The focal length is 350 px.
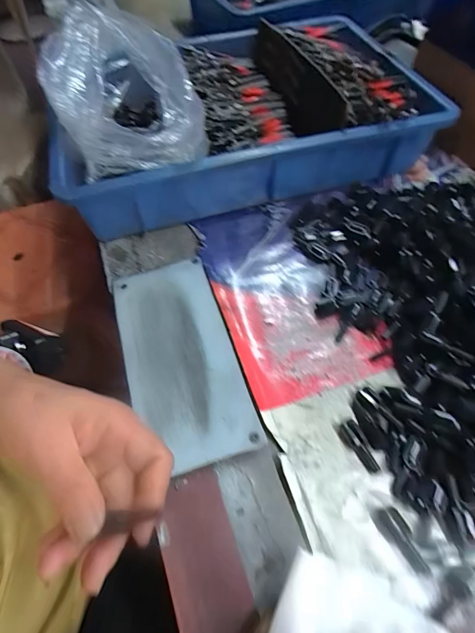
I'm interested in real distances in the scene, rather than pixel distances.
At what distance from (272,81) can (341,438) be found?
1.512 ft

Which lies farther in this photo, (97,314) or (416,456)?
(97,314)

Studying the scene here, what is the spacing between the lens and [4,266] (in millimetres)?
630

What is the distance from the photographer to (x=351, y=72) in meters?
0.408

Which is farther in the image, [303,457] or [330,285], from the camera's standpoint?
[330,285]

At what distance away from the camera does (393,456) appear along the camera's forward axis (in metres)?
0.265

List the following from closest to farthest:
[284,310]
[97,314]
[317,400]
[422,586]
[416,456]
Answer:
[422,586] < [416,456] < [317,400] < [284,310] < [97,314]

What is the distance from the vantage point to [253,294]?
353 mm

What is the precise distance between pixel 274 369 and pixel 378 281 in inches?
5.49

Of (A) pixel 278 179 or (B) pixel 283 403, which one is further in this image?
(A) pixel 278 179

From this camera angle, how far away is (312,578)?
0.207 meters

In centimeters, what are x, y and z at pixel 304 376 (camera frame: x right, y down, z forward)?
(5.9, 5.3, 30.6)

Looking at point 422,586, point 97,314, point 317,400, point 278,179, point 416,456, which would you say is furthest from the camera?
point 97,314

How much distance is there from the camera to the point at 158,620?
0.356m

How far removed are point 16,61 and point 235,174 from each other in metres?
1.121

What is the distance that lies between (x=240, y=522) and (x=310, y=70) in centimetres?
49.0

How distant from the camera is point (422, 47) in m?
0.467

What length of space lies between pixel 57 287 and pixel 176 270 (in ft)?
1.158

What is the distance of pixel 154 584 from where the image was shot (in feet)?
1.220

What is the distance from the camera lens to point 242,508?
25.5 centimetres

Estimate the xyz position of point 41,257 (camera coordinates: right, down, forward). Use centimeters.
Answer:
(-36.4, -11.0, 65.0)

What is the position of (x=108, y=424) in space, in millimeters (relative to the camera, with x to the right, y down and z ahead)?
(-79, 66, 213)
